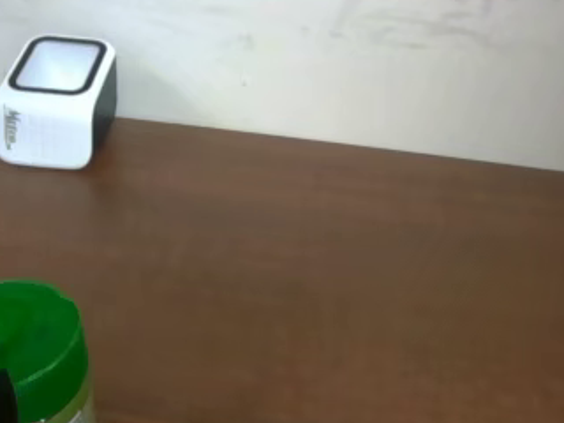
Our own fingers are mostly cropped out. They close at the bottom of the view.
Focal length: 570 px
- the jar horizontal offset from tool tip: 4 inches left
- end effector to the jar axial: 4 inches
